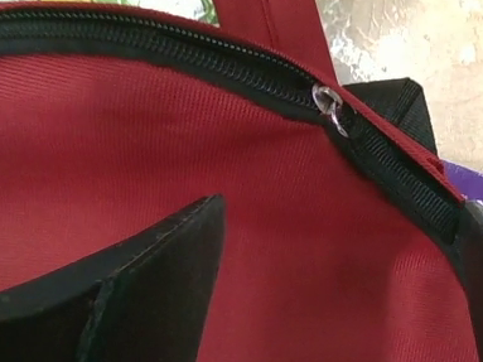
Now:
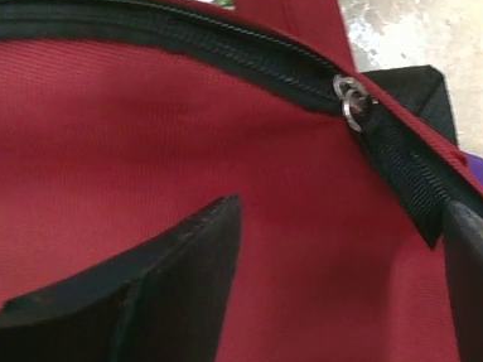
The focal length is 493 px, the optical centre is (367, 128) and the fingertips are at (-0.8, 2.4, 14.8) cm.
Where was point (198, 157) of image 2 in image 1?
[184, 166]
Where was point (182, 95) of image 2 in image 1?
[167, 105]
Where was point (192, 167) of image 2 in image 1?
[178, 176]
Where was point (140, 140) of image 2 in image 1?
[128, 151]
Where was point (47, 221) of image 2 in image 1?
[38, 230]
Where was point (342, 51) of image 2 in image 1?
[323, 64]
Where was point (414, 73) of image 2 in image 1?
[393, 85]
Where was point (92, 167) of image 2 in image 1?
[82, 177]
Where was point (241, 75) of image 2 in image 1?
[224, 86]
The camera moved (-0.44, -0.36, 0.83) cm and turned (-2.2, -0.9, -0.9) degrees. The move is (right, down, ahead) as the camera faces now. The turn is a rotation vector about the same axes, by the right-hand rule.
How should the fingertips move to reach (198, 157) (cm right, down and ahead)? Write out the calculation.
Match in image 1: (184, 166)
Lens distortion: small
With the camera's turn undone = (184, 166) rotated by (2.2, 0.9, 0.9) degrees = (193, 144)
Disparity in y = 144 - 157 = -13 px
Pixels from centre = 144 - 128 = 16 px
Depth = (focal length * move down - pixels from centre * move ahead) / disparity = (493 * (-0.36) - 16 * 0.83) / (-13) = (-177.48 - 13.28) / (-13) = -190.76 / (-13) = 14.7 cm
Right of the camera = (x - centre x) * depth / focal length = (198 - 367) * 14.7 / 493 = -5.0 cm
Down from the camera = (y - centre y) * depth / focal length = (157 - 128) * 14.7 / 493 = 0.9 cm
From the fingertips = (right, down, depth) - fingertips = (-5.0, 0.9, 14.7) - (-0.8, 2.4, 14.8) = (-4.2, -1.5, -0.1) cm
If I closed now, would that point be between the fingertips? maybe
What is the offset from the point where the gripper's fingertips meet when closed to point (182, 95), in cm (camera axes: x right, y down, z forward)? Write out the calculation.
Match in image 1: (167, 105)
Lens distortion: small, but the parallax is too slight for a reliable depth
Depth: about 14.0 cm
Right of the camera = (x - centre x) * depth / focal length = (182 - 367) * 14.0 / 493 = -5.3 cm
Down from the camera = (y - centre y) * depth / focal length = (95 - 128) * 14.0 / 493 = -0.9 cm
From the fingertips = (right, down, depth) - fingertips = (-5.3, -0.9, 14.0) - (-0.8, 2.4, 14.8) = (-4.5, -3.3, -0.8) cm
If I closed now, would that point be between the fingertips? no
